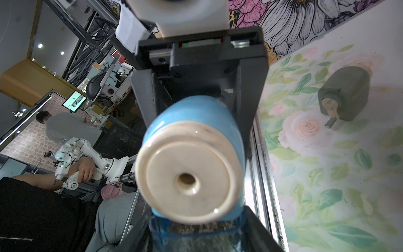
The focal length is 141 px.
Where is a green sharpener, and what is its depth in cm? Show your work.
Position in the image: (347, 94)
Edges: (339, 69), (352, 119)
Size in pixels = √((352 − 339)² + (119 − 69)²) = 52 px
True size ≈ 9.6 cm
Depth = focal length × true size / size in pixels = 141 × 9.6 / 52 = 26.0 cm
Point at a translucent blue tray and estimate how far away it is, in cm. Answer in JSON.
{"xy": [196, 237], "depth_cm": 7.0}
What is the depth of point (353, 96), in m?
0.250
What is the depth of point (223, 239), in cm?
7.0
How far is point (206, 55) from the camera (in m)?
0.102
